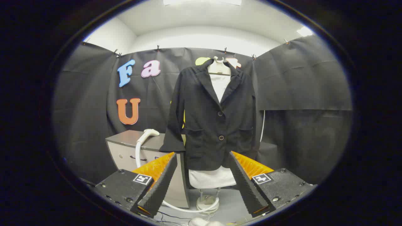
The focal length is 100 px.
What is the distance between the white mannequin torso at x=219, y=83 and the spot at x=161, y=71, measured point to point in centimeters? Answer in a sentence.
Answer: The distance from the white mannequin torso at x=219, y=83 to the spot at x=161, y=71 is 66.4 cm.
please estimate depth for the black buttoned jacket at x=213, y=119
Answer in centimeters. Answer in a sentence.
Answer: Seen from the camera, the black buttoned jacket at x=213, y=119 lies at a depth of 45.4 cm.
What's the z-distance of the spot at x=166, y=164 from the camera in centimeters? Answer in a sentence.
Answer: By my estimate, the spot at x=166, y=164 is 10.5 cm from the camera.
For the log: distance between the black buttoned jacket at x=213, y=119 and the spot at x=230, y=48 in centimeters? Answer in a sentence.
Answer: The real-world distance between the black buttoned jacket at x=213, y=119 and the spot at x=230, y=48 is approximately 115.5 cm.
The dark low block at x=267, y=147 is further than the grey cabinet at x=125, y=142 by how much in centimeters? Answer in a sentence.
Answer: The extra depth of the dark low block at x=267, y=147 over the grey cabinet at x=125, y=142 is 45.7 cm.
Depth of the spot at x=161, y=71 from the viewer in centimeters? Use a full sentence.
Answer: The camera's distance to the spot at x=161, y=71 comes out to 82.7 cm.
